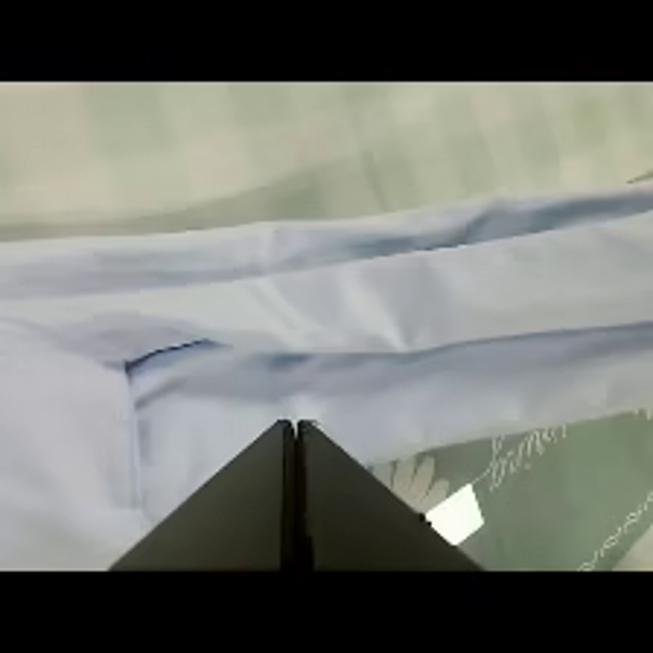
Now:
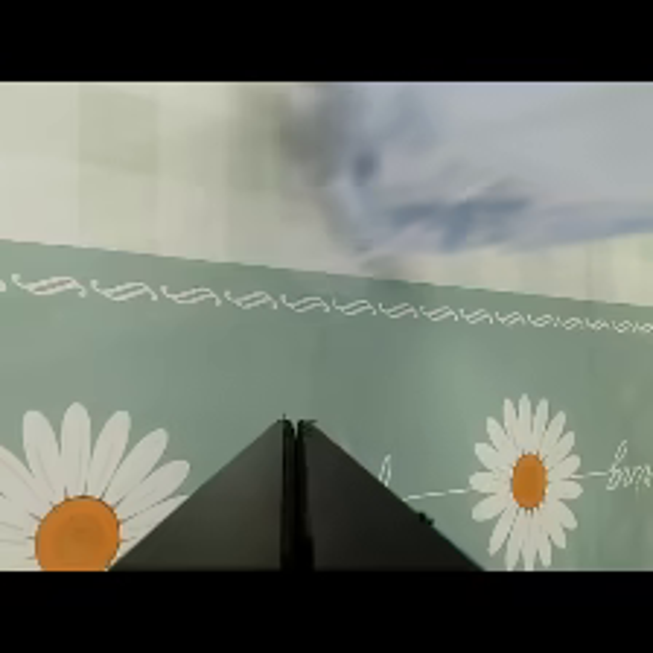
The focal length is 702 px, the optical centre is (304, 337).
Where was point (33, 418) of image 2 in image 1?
out of view
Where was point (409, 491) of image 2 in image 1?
out of view
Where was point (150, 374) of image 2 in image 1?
out of view
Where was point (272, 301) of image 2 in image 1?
out of view
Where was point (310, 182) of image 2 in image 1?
out of view
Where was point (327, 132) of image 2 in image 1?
out of view
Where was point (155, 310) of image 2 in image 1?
out of view
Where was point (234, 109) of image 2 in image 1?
out of view
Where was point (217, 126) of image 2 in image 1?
out of view
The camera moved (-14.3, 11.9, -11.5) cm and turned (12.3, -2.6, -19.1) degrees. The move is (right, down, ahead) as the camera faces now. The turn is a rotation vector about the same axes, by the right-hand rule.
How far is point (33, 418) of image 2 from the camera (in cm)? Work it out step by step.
Same point in image 1: out of view, so can't triangulate
Depth ≈ 29.9 cm
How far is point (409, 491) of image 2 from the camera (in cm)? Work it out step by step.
Same point in image 1: out of view, so can't triangulate
Depth ≈ 41.7 cm
